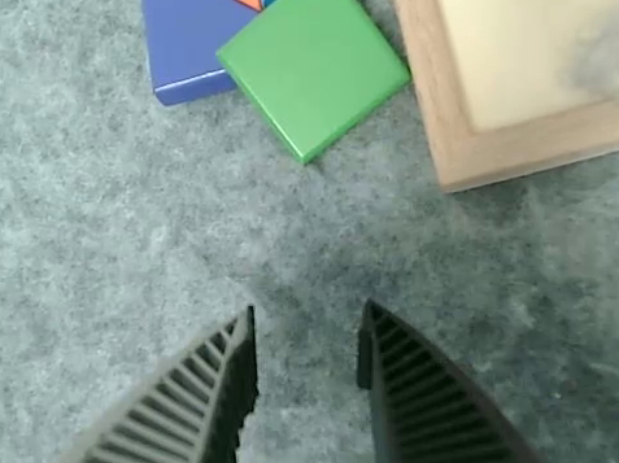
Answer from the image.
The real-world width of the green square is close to 1.3 inches.
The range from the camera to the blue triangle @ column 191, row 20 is 6.3 inches.
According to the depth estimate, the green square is 5.6 inches from the camera.
